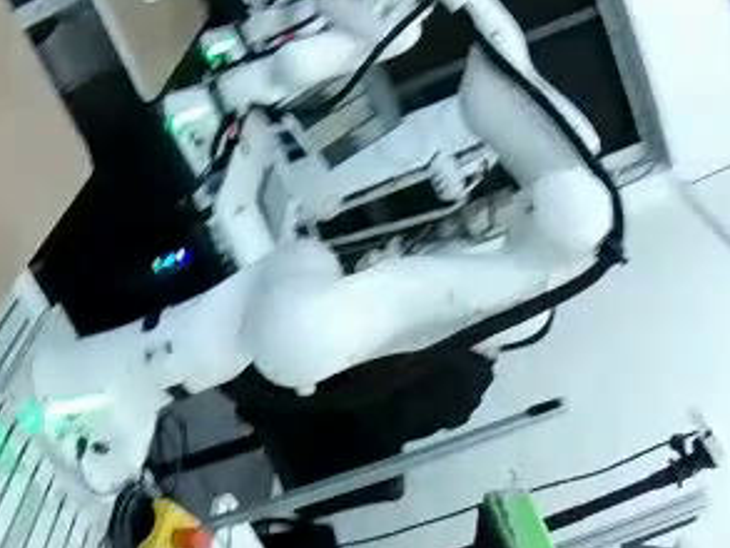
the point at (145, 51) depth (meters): 2.01
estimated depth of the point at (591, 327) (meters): 3.98
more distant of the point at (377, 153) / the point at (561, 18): point at (561, 18)
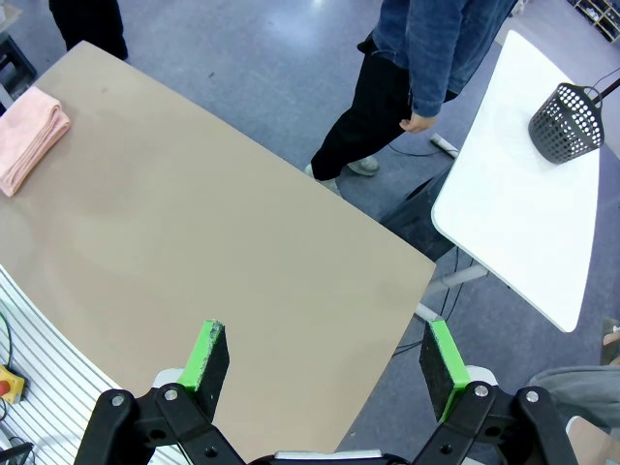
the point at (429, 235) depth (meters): 1.47
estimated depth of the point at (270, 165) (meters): 0.77
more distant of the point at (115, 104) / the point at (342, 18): point at (342, 18)
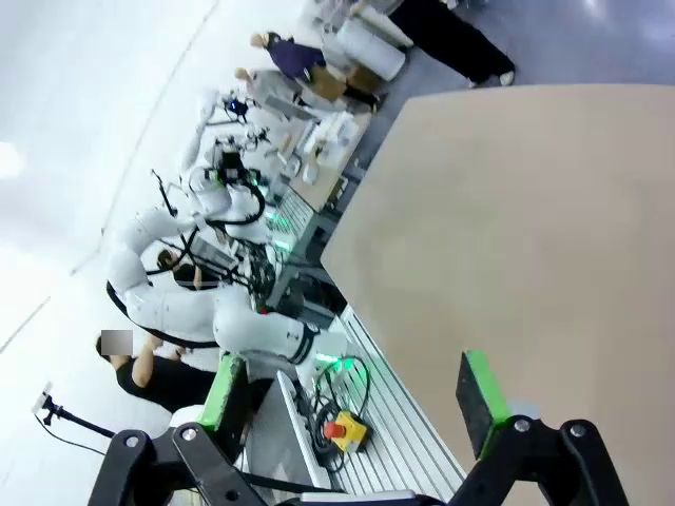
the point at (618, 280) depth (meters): 0.36
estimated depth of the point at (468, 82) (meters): 2.50
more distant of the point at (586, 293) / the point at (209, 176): point at (209, 176)
